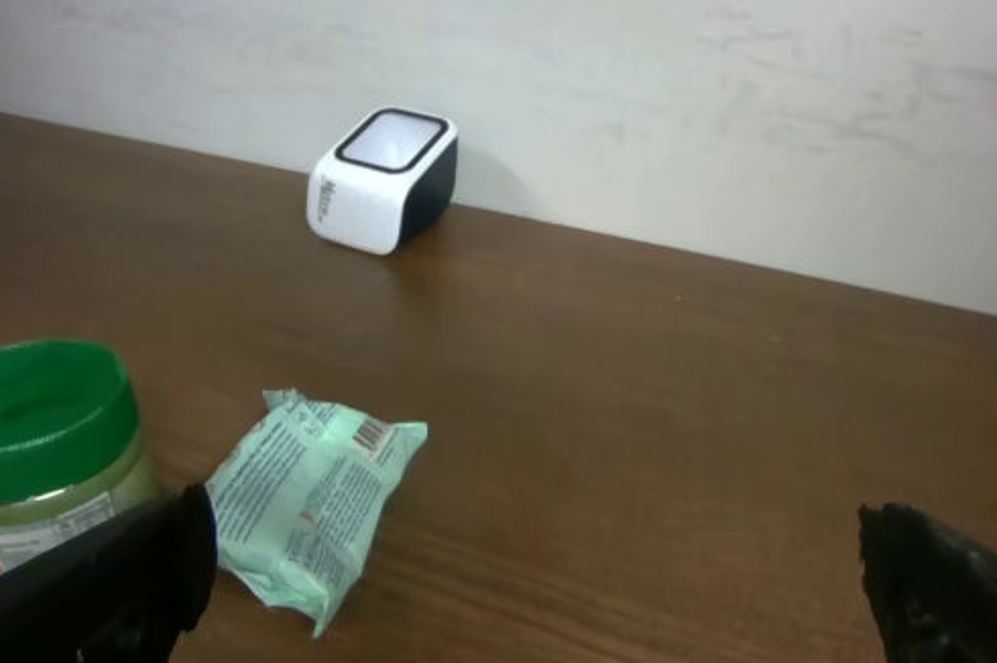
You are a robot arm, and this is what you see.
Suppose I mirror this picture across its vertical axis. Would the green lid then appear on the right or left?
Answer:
right
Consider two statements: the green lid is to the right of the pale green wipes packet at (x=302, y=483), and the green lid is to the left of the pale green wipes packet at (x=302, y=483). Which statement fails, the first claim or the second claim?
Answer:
the first claim
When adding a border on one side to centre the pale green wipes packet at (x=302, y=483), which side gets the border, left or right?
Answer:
left
